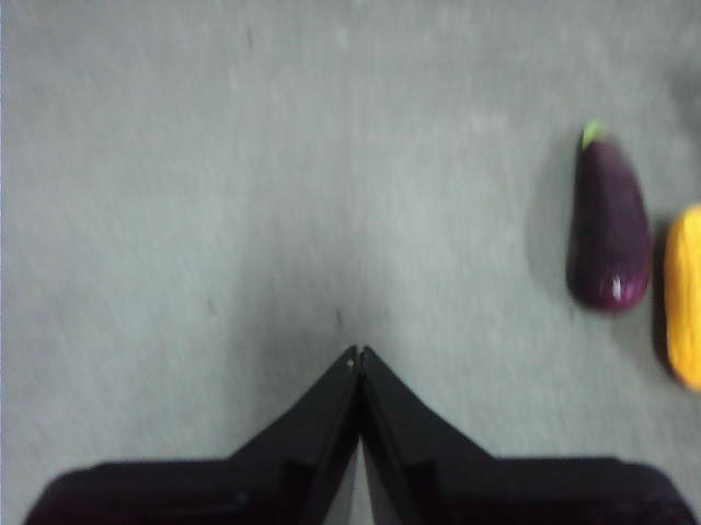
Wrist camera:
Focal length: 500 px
**How far are the tips of the gripper jaws from the eggplant at pixel (608,224)?
[A] 26 cm [B] 18 cm**
A

